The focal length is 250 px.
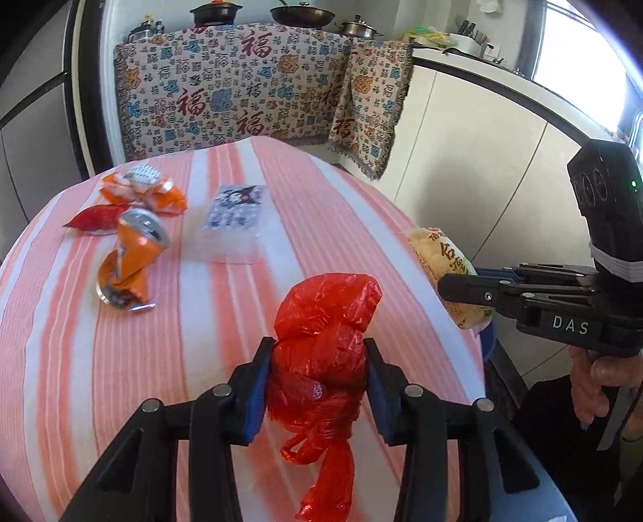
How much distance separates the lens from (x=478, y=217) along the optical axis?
2.048 ft

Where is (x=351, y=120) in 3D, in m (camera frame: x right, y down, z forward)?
(0.144, -0.689, 0.925)

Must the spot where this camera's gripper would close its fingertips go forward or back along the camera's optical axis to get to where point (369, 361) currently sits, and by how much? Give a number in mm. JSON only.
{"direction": "back", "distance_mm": 31}

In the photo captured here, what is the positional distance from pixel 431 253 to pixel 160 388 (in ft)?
0.705

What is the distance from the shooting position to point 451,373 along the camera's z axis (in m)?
0.159

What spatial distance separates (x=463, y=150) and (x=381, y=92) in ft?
1.327

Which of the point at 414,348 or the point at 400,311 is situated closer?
the point at 414,348

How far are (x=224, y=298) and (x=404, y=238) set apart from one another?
0.194 metres

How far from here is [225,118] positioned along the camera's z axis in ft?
2.537

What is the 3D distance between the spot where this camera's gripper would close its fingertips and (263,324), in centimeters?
6.3

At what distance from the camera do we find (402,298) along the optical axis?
20.6cm

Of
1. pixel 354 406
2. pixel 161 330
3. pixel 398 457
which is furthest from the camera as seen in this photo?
pixel 161 330

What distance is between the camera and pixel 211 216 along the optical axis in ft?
0.665

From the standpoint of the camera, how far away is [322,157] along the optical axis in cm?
114.8

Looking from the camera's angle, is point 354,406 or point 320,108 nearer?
point 354,406

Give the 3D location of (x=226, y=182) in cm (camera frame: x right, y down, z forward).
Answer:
(-12.2, -12.6, 29.5)

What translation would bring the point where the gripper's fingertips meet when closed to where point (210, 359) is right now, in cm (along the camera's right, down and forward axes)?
(-7.4, 2.2, 2.2)

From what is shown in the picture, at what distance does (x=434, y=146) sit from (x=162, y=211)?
2.643ft

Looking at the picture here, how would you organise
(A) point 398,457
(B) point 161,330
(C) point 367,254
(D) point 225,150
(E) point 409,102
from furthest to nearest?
(E) point 409,102, (D) point 225,150, (C) point 367,254, (B) point 161,330, (A) point 398,457

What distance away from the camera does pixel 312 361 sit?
0.326 feet

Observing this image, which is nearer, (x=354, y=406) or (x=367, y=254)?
(x=354, y=406)

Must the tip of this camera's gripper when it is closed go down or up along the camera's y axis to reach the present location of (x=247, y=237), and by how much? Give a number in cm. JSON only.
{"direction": "up", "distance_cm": 6.8}

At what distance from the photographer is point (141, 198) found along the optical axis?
0.201m

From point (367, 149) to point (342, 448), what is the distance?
106.0 centimetres

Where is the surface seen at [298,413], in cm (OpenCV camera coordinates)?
(-0.8, 5.7, 9.2)

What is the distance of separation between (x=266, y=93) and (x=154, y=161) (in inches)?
27.14

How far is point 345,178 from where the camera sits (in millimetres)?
333
